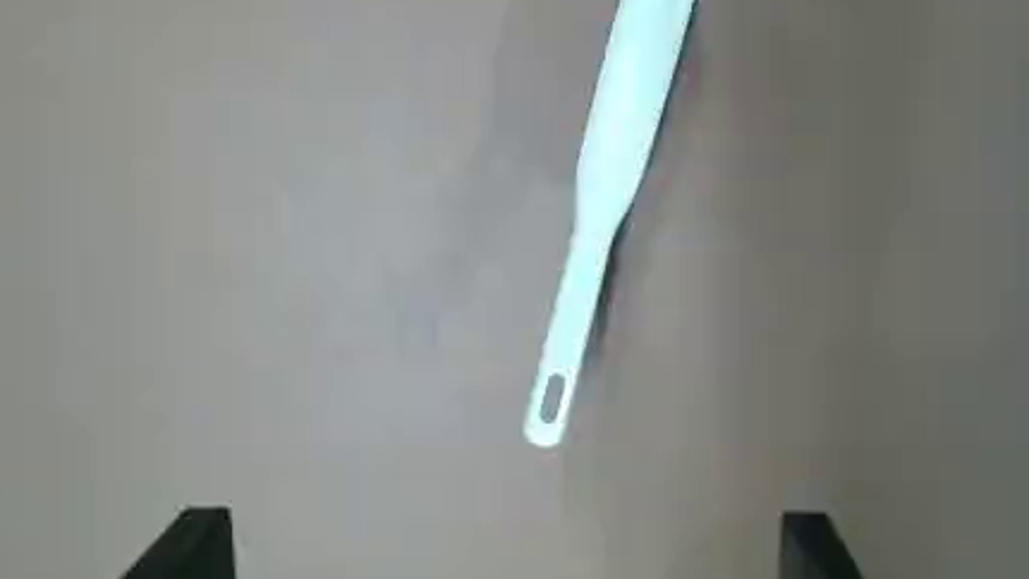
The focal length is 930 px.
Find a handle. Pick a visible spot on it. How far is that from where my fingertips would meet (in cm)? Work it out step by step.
Where the fingertips would meet: at (512, 527), depth ≈ 15.6 cm
Handle: at (582, 283), depth ≈ 53.2 cm
Forward = object depth - fingertip depth = 53.2 - 15.6 = 37.6 cm
Right of the fingertips ≈ 2.0 cm
Down from the fingertips ≈ -1.8 cm
Straight-line distance = sqrt(forward^2 + right^2 + down^2) = sqrt(37.6^2 + 2.0^2 + (-1.8)^2) = 37.7 cm
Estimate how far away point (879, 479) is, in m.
0.609
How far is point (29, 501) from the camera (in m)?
0.634
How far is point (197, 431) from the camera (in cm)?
61.9
